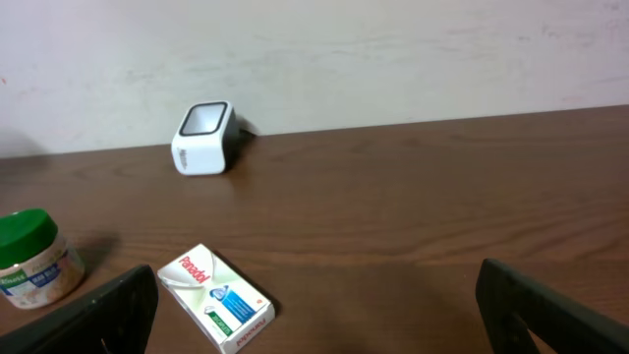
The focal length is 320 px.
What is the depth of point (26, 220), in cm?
31.4
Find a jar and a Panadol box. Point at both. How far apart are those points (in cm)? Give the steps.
Jar: at (42, 268), depth ≈ 30.5 cm
Panadol box: at (228, 308), depth ≈ 26.3 cm
Difference in the image plane ≈ 19.2 cm
Depth difference = 30.5 - 26.3 = 4.2 cm
Straight-line distance = √(difference in the image plane² + depth difference²) = √(19.2² + 4.2²) = 19.7 cm
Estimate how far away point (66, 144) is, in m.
0.692
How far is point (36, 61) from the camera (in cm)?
59.9
